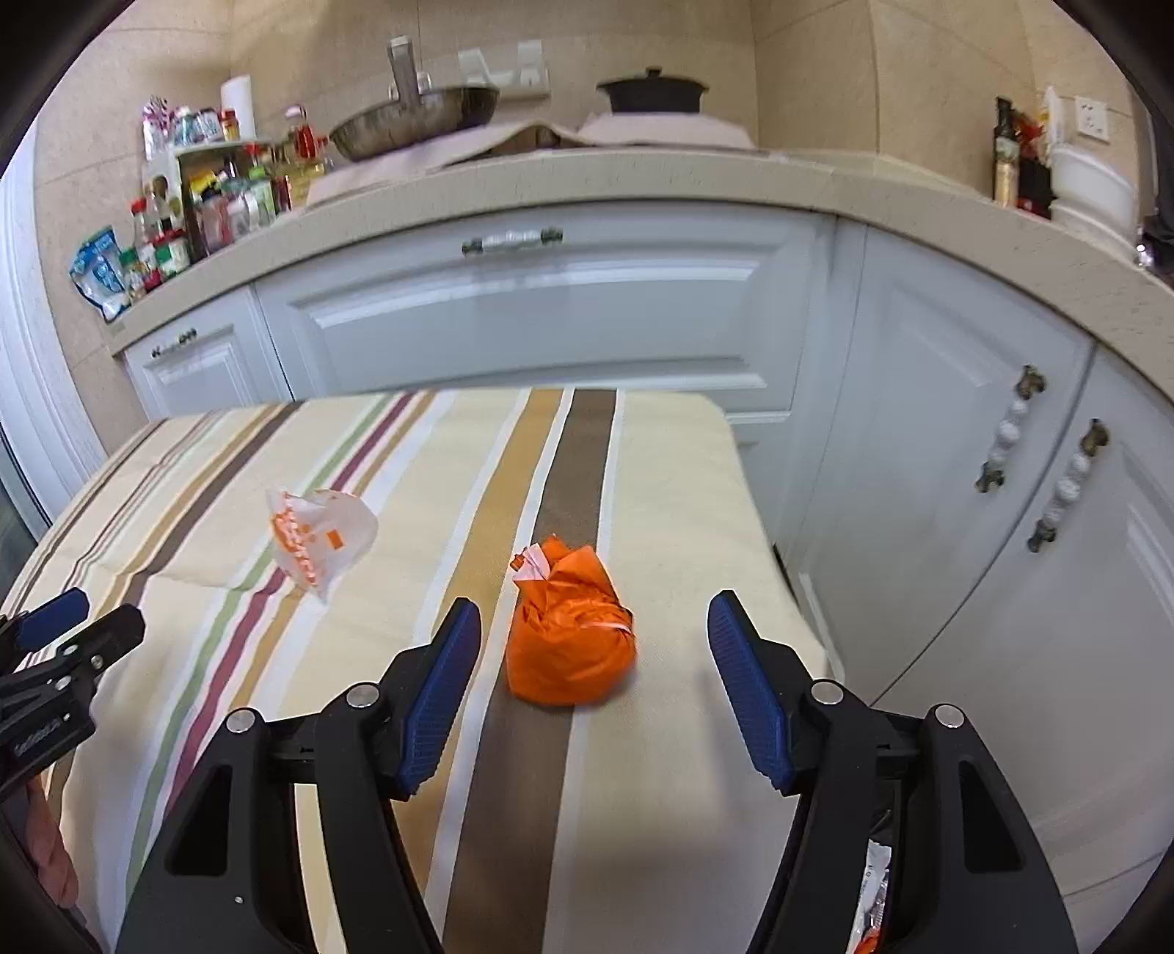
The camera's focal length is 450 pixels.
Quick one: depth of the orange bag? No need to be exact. The camera is 13 cm from the orange bag.
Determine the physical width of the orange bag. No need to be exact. Somewhere near 4 cm.
